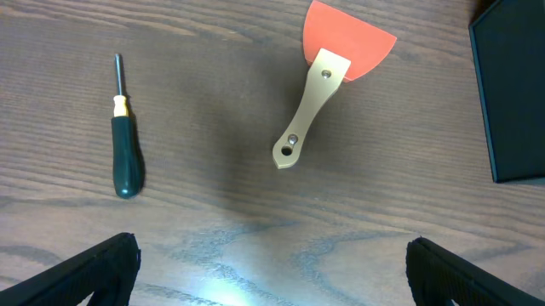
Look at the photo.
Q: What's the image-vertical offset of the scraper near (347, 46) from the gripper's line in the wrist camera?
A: up 4.6cm
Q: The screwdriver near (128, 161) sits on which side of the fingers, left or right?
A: left
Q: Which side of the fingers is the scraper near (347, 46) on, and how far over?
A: right 7.6cm
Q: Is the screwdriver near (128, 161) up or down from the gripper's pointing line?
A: down
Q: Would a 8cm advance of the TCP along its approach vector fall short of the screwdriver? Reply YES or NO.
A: YES
